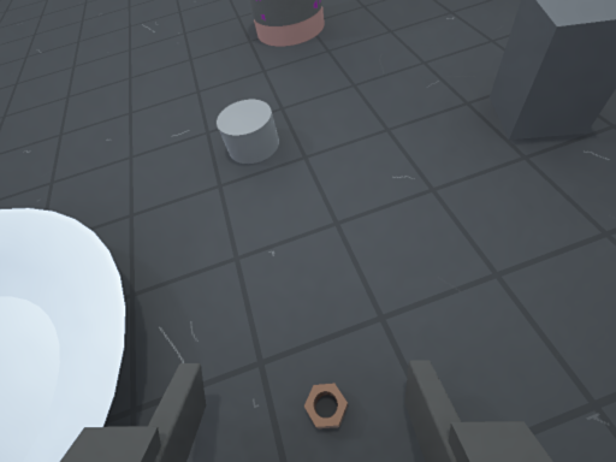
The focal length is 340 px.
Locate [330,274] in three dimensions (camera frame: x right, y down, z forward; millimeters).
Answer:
(10, 19, 152)

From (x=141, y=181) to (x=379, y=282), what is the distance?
0.498 ft

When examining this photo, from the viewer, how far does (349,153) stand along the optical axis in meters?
0.19

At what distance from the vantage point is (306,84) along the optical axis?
23.8 centimetres

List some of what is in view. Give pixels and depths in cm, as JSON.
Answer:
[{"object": "cylinder", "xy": [248, 131], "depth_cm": 18.4}, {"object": "nut", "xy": [313, 406], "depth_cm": 11.7}]

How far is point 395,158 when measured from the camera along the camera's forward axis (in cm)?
18.7

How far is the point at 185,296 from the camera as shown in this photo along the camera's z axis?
156 millimetres

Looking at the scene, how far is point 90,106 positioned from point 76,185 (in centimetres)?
8.8

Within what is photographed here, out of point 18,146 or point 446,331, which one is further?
point 18,146

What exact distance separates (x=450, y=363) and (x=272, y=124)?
0.481ft

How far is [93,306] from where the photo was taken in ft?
0.47

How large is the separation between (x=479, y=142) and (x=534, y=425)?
134 millimetres

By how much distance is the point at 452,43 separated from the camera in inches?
9.51

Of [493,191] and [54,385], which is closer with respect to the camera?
[54,385]

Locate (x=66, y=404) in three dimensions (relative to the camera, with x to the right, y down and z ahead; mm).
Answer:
(-89, 64, 127)

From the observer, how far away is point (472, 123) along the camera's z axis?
19.4 centimetres

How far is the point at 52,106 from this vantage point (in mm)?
270

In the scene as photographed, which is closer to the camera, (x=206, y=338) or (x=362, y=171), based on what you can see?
(x=206, y=338)
